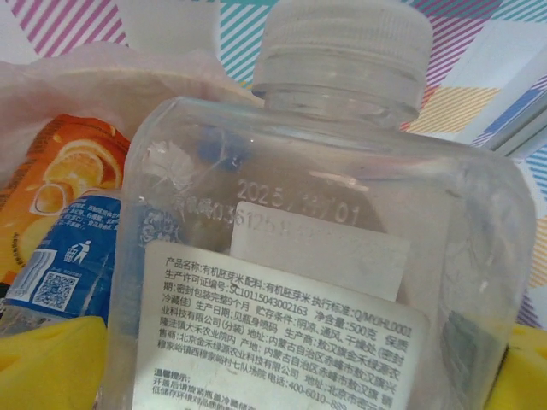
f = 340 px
What is the direct line distance between the surface at 441,110 and the orange-labelled at 77,172, in mm?
445 mm.
I want to know how far the orange-labelled at 77,172 is from the camera. Use mm.
173 mm.
Guess how far the surface at 79,394 is from the lens. Use mm.
80 mm.
I need the actual distance from the surface at 536,301 to the surface at 70,373, not the on-screen one. Use mm.
601 mm.
Tell me if the surface at 32,81 is farther away than the surface at 70,373. Answer yes or no.
Yes.
Is the surface at 294,105 farther from the camera than the surface at 536,301, or is it the other way around?
The surface at 536,301.
Report the depth value at the surface at 441,110. Use mm.
449 mm.
distance camera the surface at 327,83
Use mm.
85 mm.
